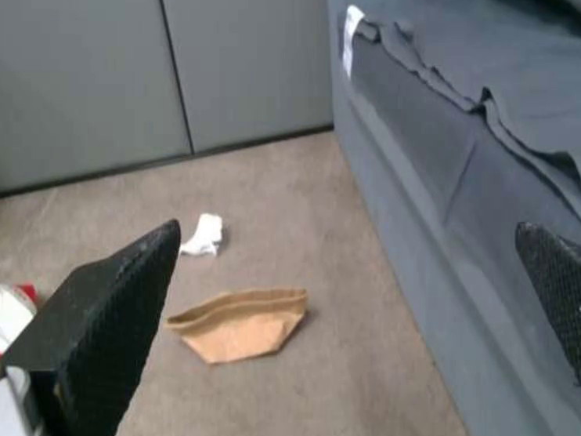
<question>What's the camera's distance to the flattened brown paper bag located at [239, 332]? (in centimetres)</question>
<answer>60.1cm</answer>
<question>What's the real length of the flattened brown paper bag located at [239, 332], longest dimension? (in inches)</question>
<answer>8.1in</answer>
